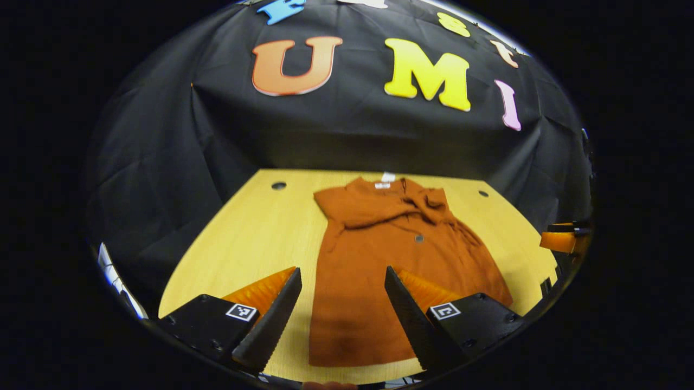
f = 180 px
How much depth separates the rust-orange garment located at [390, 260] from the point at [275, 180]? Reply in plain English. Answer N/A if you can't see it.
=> The point at [275, 180] is more remote from the camera than the rust-orange garment located at [390, 260] by 267 mm.
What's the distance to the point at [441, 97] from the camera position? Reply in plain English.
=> The camera sees the point at [441, 97] at a depth of 386 mm.
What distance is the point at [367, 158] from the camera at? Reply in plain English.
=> Along the camera's viewing axis, the point at [367, 158] is 562 mm out.
